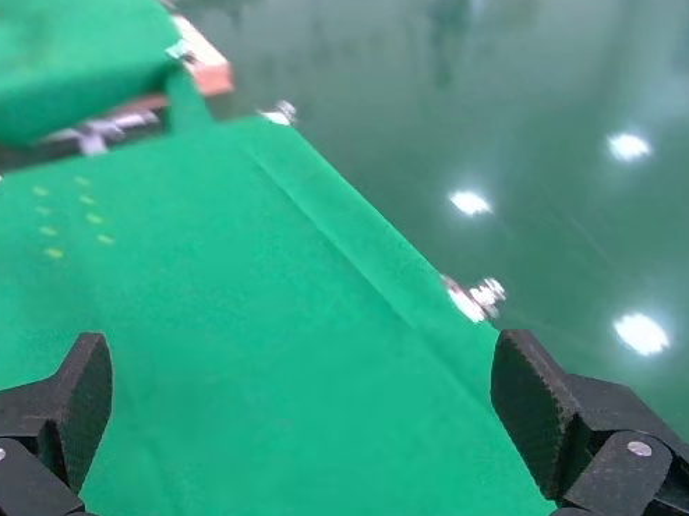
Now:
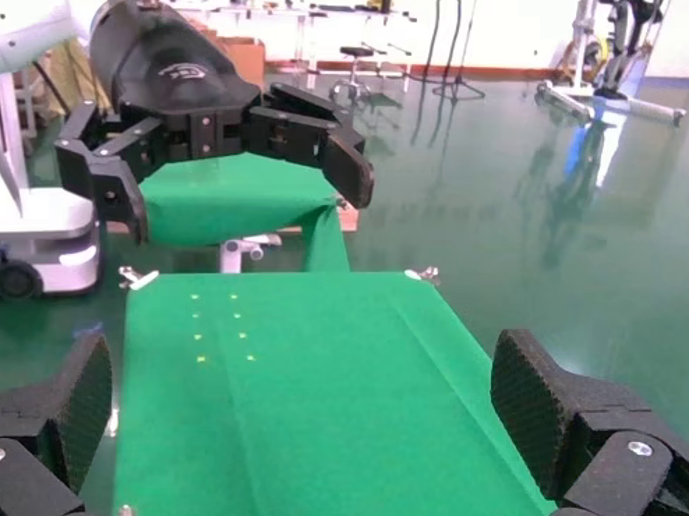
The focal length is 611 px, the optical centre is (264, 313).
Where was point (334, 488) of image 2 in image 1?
[201, 351]
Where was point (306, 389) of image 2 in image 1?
[166, 260]
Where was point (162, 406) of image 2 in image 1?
[16, 313]
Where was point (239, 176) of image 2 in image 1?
[69, 49]
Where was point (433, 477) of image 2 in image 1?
[299, 316]
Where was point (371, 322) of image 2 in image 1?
[229, 176]
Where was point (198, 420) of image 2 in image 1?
[56, 318]
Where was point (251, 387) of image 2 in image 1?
[109, 271]
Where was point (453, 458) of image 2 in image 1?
[319, 292]
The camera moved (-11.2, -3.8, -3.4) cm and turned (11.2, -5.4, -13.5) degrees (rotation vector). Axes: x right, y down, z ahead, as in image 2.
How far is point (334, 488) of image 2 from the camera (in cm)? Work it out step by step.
Match in image 1: (201, 351)
Lens distortion: small
Corrected for the turn = (201, 351) rotated by (-11.2, 5.4, 13.5) degrees = (236, 463)
Shift in x = 236 - 334 = -98 px
Pixels from centre = 236 - 264 = -28 px
Depth = (focal length × move right - pixels from centre × move ahead) / shift = (611 × (-11.2) - (-28) × (-3.4)) / (-98) = (-6843.2 - 95.2) / (-98) = -6938.4 / (-98) = 70.8 cm
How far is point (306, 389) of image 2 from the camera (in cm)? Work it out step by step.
Match in image 1: (166, 260)
Lens distortion: small
Corrected for the turn = (166, 260) rotated by (-11.2, 5.4, 13.5) degrees = (225, 364)
Shift in x = 225 - 306 = -81 px
Pixels from centre = 225 - 264 = -39 px
Depth = (focal length × move right - pixels from centre × move ahead) / shift = (611 × (-11.2) - (-39) × (-3.4)) / (-81) = (-6843.2 - 132.6) / (-81) = -6975.8 / (-81) = 86.1 cm
